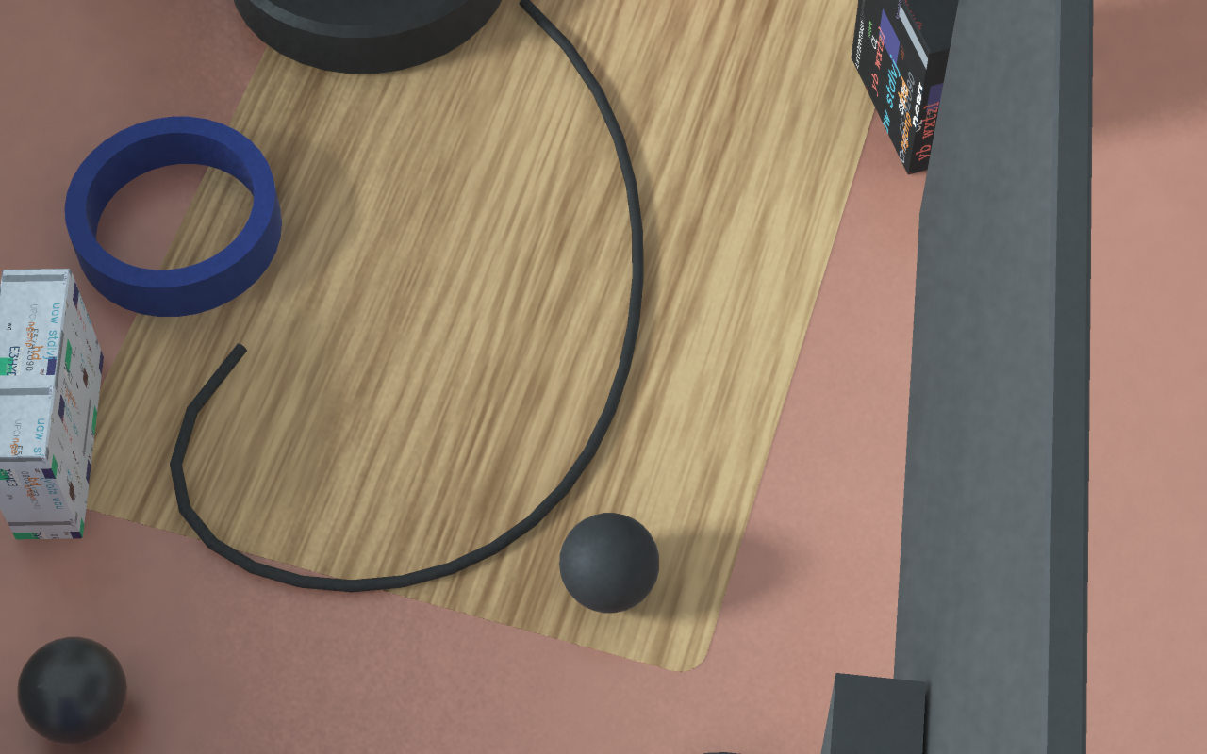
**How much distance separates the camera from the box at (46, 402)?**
Around 93.1 cm

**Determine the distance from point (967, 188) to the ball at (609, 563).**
Around 30.4 cm

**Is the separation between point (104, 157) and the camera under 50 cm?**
Nope

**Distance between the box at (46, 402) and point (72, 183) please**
Around 15.3 cm

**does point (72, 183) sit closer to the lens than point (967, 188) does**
Nope

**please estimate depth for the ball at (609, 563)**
Around 92.8 cm

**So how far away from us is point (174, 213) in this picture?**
Around 106.7 cm

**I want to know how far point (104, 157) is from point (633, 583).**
Around 32.6 cm

